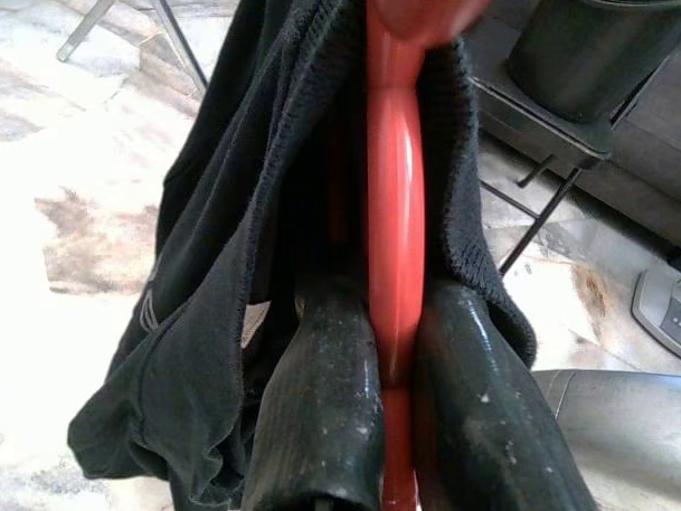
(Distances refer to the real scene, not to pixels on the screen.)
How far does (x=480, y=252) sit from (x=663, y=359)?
1510 millimetres

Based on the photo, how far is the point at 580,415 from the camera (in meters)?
0.29

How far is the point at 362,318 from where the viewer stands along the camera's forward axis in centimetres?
7.1

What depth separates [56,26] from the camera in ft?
3.88

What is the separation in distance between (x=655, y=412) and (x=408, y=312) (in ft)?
0.92

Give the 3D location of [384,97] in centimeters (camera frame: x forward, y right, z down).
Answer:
(6.6, 0.6, -2.3)

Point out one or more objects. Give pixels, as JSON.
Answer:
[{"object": "red hanger", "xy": [395, 267]}]

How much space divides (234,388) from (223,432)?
0.079 ft

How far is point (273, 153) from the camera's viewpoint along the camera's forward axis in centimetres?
7.5

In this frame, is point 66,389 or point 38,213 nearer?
point 66,389

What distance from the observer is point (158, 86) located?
46.40 inches

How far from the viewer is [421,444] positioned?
0.220 feet

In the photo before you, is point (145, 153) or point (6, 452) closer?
point (6, 452)

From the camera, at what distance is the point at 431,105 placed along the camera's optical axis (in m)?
0.07

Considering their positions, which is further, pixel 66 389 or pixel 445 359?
pixel 66 389

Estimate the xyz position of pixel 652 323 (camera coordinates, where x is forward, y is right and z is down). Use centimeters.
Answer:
(128.2, 90.0, 19.7)

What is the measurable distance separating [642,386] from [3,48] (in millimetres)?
1399

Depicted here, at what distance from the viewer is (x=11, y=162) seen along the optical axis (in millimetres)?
931
